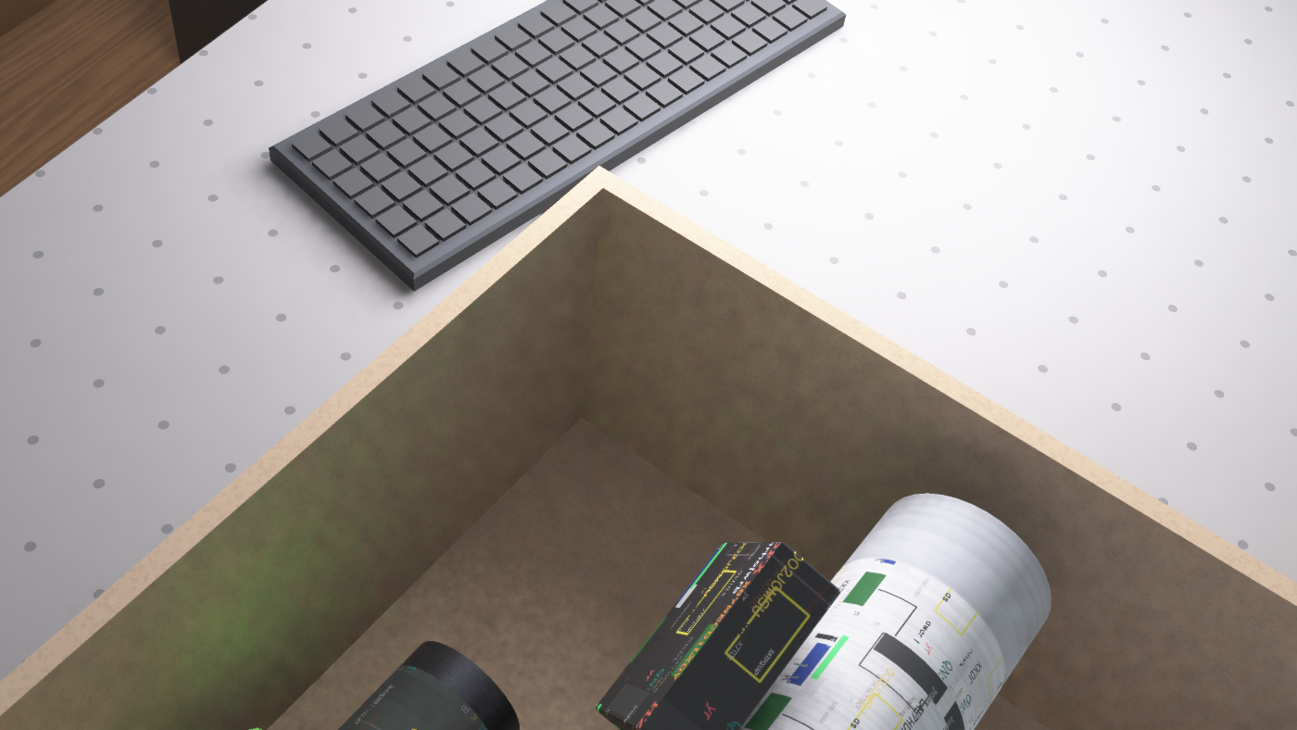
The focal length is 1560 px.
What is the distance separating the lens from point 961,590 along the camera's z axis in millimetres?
579

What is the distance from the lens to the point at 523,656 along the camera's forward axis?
71.4 cm

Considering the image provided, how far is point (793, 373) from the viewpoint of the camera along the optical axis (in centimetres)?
66.9

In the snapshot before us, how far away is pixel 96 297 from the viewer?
0.824 metres

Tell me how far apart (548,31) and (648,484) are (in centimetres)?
33.4

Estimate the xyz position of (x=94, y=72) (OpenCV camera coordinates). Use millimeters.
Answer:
(-685, -362, 1925)

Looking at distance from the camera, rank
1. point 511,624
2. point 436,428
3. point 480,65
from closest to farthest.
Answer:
point 436,428 → point 511,624 → point 480,65

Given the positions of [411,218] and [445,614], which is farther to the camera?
[411,218]

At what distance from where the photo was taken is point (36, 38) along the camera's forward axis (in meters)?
1.954

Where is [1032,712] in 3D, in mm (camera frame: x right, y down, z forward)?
(177, 160, 716)

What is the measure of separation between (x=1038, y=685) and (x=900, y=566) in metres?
0.155

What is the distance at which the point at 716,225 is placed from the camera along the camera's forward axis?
2.948 ft

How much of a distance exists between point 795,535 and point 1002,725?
12.9 cm

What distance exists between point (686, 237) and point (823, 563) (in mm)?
187

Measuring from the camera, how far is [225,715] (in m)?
0.638

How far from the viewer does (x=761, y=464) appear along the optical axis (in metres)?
0.727

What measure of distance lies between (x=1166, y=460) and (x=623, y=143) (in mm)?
353

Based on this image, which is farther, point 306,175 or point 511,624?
point 306,175

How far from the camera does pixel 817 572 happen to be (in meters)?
0.539

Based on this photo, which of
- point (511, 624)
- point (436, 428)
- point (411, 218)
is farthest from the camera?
point (411, 218)

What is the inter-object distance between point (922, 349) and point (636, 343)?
201 mm

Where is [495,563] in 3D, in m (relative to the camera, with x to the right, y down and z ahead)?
(-0.073, 0.095, 0.743)

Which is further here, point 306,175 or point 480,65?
point 480,65
